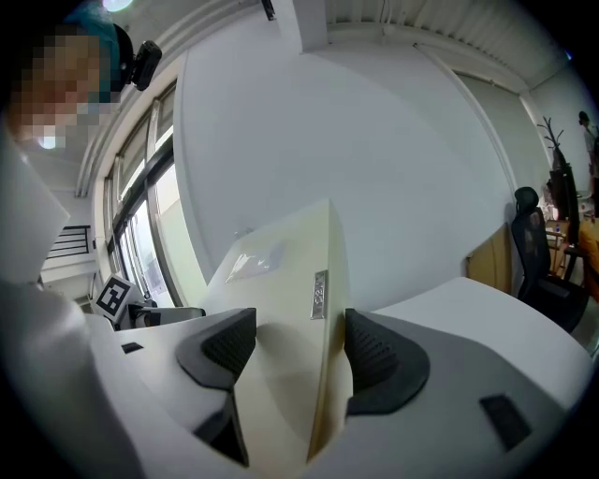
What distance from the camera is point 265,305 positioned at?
108 mm

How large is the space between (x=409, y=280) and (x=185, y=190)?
136.5 cm

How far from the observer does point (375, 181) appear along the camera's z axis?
57.5cm

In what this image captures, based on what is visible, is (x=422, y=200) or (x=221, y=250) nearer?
(x=422, y=200)

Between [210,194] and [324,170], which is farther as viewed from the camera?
[210,194]

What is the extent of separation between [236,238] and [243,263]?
599mm

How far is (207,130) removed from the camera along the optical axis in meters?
0.685

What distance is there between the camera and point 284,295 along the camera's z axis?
0.106m

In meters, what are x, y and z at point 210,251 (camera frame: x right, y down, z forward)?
(-0.524, 0.069, 0.740)

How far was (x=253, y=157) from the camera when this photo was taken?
25.66 inches

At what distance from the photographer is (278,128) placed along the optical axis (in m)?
0.619

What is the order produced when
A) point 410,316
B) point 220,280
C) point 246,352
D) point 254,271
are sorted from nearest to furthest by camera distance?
point 246,352
point 254,271
point 220,280
point 410,316

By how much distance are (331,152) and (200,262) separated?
92.4cm

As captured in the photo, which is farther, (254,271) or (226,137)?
(226,137)

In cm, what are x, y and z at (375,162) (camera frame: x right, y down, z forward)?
(35.3, -36.1, 56.8)

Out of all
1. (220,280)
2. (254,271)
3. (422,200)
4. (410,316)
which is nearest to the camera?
(254,271)

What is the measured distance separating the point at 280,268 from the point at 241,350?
7.0cm

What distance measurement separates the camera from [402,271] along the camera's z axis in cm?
57.8

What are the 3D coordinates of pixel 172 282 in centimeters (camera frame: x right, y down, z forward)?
(-135.8, 45.6, 116.8)

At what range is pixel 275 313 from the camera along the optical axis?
10.0 cm

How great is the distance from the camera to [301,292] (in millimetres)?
101

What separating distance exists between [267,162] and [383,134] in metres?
0.602

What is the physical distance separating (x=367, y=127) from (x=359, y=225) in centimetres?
50.3
